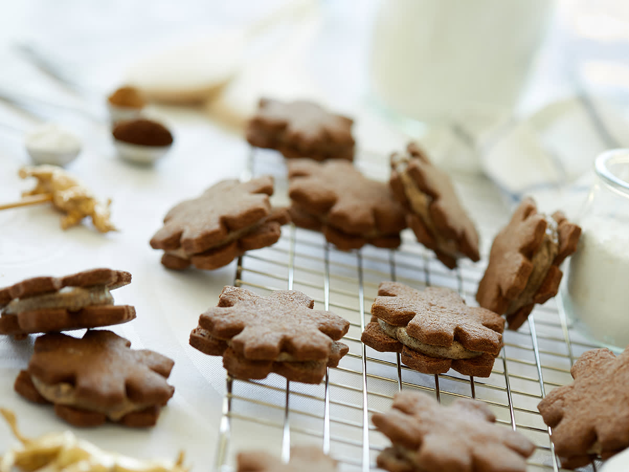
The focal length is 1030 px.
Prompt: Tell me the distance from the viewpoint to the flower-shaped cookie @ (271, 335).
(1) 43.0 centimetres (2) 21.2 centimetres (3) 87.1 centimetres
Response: 1

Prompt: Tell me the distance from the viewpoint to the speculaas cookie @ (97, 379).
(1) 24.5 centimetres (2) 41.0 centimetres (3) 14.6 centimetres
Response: 2

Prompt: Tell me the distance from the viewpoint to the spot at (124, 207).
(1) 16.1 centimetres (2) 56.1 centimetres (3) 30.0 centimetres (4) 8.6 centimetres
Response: 2

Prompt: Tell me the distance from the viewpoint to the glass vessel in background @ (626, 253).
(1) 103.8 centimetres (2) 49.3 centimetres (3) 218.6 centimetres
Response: 2

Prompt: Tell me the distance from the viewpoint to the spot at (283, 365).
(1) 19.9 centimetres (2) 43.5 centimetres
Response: 2

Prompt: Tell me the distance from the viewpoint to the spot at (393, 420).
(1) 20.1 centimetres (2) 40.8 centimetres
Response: 2

